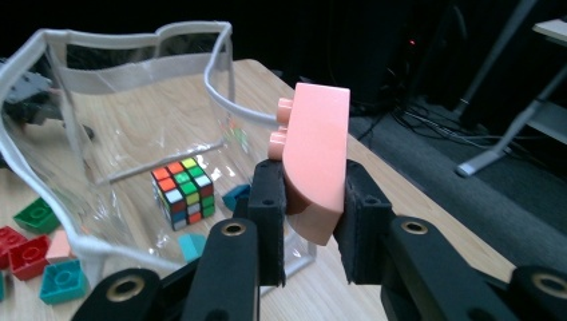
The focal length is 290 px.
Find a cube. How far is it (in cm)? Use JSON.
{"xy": [182, 182], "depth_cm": 33.8}
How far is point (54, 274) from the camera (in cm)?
28.3
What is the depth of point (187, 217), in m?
0.349
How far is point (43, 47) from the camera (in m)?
0.229
